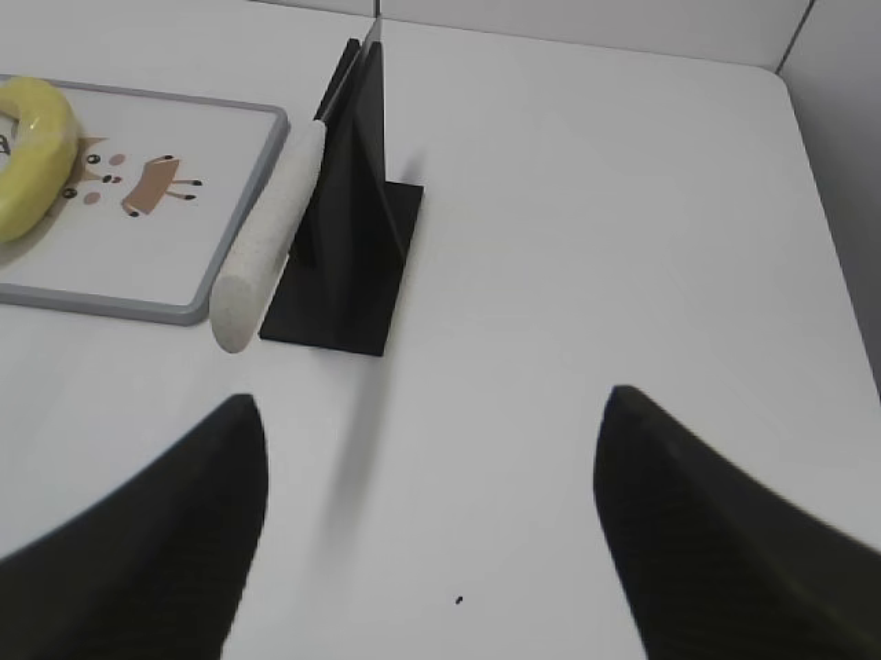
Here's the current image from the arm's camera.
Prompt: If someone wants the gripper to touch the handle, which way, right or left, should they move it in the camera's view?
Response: left

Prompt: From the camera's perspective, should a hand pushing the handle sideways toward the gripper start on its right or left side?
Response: left

